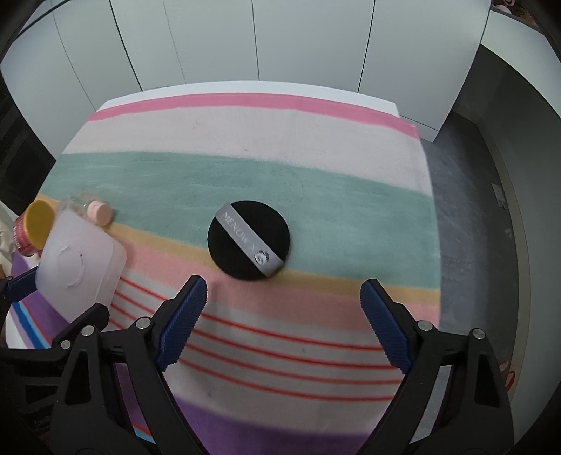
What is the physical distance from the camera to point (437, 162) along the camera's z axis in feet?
2.736

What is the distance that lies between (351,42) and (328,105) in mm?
737

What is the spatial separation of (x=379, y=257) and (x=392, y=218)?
0.036m

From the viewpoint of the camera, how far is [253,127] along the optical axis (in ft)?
0.680

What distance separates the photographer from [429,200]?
16.5cm

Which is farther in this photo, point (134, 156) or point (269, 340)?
point (134, 156)

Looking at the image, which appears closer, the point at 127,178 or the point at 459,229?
the point at 127,178

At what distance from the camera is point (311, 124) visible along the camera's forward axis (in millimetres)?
208

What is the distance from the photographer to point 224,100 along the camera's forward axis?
23.4 cm

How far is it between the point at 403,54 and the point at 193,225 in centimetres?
97.7

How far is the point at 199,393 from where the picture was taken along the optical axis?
0.103 metres

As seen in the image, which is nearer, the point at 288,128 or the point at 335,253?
the point at 335,253

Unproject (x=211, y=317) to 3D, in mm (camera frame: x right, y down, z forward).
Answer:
(-46, 63, 127)

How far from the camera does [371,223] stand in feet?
0.510

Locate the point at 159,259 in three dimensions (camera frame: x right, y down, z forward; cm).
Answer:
(-9.5, 2.9, 14.6)

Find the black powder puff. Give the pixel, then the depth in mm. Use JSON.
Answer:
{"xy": [249, 240], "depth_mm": 134}

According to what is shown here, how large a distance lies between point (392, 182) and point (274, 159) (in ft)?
0.355

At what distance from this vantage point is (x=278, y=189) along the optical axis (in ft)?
0.561
